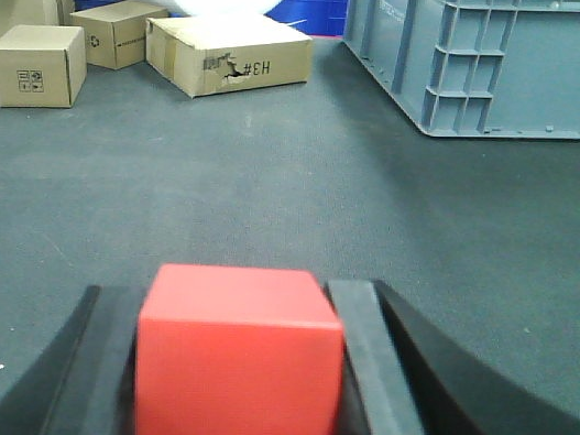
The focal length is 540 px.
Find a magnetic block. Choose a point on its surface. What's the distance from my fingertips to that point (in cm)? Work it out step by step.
Where the fingertips would meet: pixel (227, 307), depth: about 12.0 cm
Magnetic block: pixel (239, 376), depth: about 8.7 cm
Forward = object depth - fingertip depth = 8.7 - 12.0 = -3.3 cm
Right of the fingertips: about 0.2 cm
Down from the fingertips: about 0.3 cm
Straight-line distance = sqrt(forward^2 + right^2 + down^2) = sqrt((-3.3)^2 + 0.2^2 + 0.3^2) = 3.3 cm
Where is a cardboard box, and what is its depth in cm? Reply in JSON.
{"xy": [37, 62], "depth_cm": 84.2}
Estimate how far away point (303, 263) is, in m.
0.55
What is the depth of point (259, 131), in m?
0.84
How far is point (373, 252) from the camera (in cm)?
57.1
